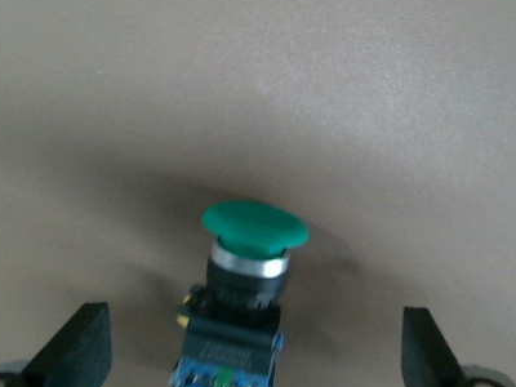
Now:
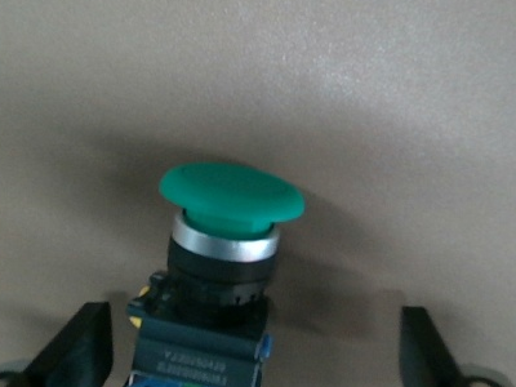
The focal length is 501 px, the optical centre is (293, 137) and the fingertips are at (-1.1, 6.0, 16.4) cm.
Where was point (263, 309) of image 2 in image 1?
[277, 311]
